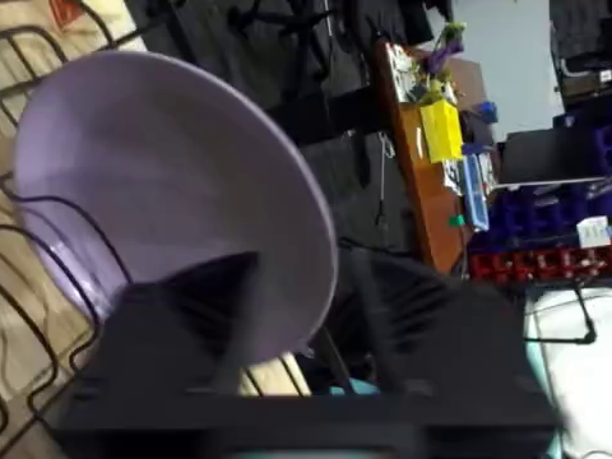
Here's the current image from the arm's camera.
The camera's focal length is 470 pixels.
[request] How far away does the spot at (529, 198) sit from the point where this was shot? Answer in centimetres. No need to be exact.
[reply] ~374 cm
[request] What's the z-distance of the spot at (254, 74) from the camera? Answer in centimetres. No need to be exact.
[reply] ~204 cm
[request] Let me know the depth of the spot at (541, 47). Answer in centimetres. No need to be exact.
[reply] ~329 cm
